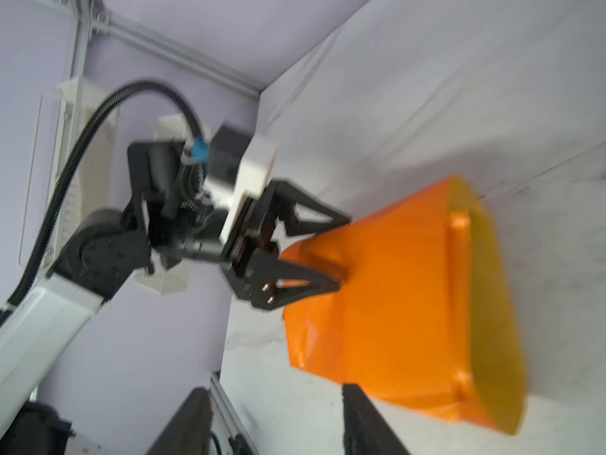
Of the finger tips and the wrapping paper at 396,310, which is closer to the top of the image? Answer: The wrapping paper at 396,310.
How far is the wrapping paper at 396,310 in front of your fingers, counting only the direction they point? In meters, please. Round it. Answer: Roughly 0.10 m.
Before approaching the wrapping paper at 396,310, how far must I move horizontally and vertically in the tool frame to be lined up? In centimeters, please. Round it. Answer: Right: 9 cm, then down: 4 cm.
